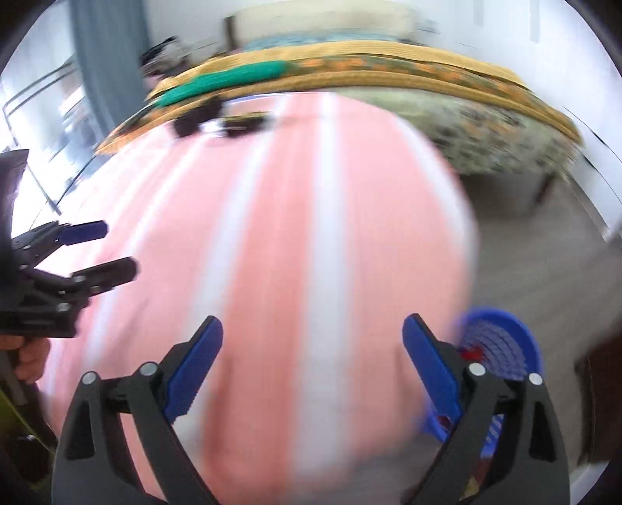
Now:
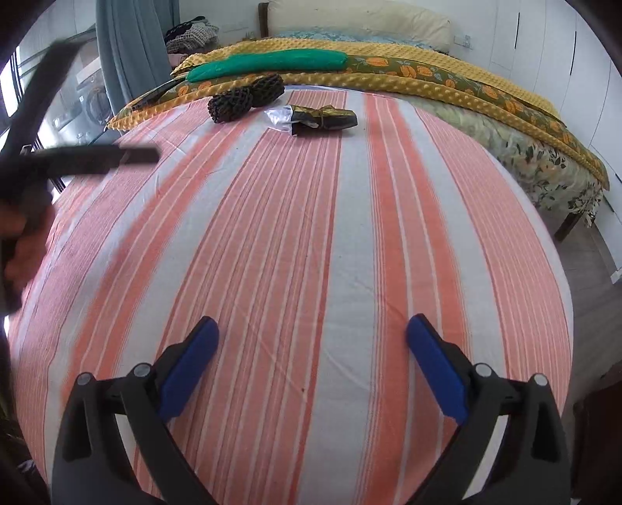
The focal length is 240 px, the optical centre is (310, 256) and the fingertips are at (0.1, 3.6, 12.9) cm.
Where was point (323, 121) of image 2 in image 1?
[249, 123]
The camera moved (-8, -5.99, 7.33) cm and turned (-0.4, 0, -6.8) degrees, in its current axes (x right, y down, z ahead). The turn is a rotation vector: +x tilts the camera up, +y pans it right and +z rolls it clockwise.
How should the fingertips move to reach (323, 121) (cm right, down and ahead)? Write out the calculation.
In image 1: (249, 123)
Lens distortion: too large to triangulate
Estimated depth ≈ 21.4 cm
Right of the camera ≈ 1.3 cm
Down from the camera ≈ -13.7 cm
From the fingertips = (right, down, depth) - fingertips = (1.3, -13.7, 21.4) - (0.1, 3.6, 12.9) = (1.2, -17.3, 8.5) cm
Is that point where the fingertips would close? no
